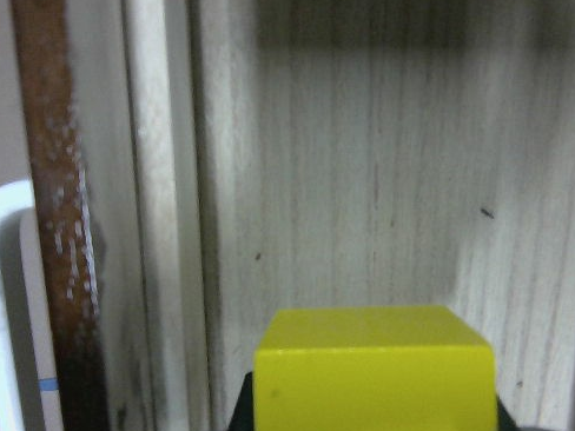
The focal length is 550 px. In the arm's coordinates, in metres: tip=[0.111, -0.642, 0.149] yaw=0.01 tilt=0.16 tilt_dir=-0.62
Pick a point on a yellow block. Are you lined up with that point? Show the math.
Yellow block: at (372, 395)
Spot straight below the gripper: (346, 354)
Offset right in the image ≈ -0.006 m (measured in the arm's xy plane; from this camera angle, the point appears right of the landing spot)
Offset up in the image ≈ 0.025 m (measured in the arm's xy plane; from this camera angle, the point appears below the landing spot)
Image right, in the arm's axes = (cos(yaw), sin(yaw)) = (cos(0.01), sin(0.01)) = (1.000, 0.010)
Image up, in the arm's axes = (-sin(yaw), cos(yaw)) = (-0.010, 1.000)
Move = offset right · image right + offset up · image up = -0.006 · (1.000, 0.010) + 0.025 · (-0.010, 1.000) = (-0.006, 0.025) m
Goal = tip + move = (0.111, -0.642) + (-0.006, 0.025) = (0.105, -0.617) m
Distance to move = √((-0.006)² + 0.025²) = 0.026 m
Lined up (within 0.02 m)? 0.026 ≥ 0.02, so no
